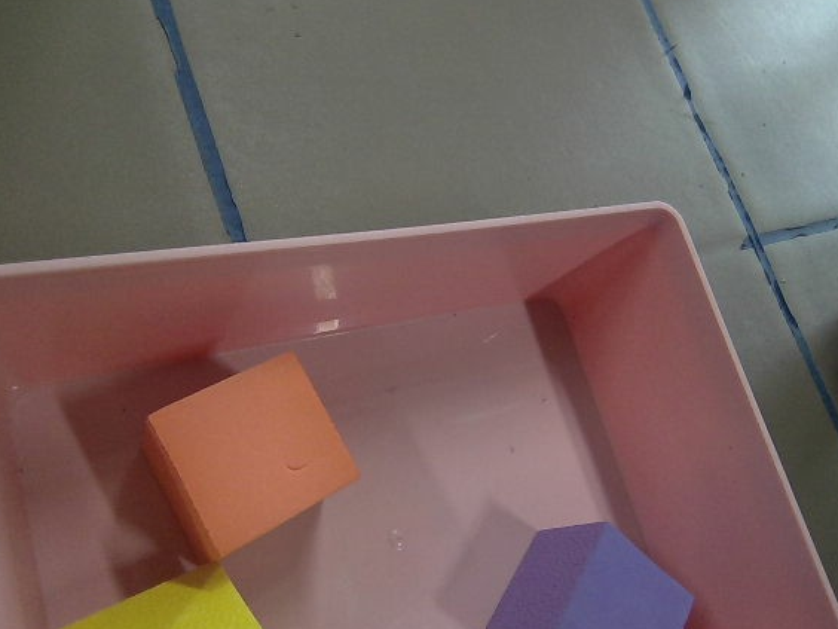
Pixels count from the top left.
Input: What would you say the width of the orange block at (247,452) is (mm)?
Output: 71 mm
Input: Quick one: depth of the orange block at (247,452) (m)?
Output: 0.268 m
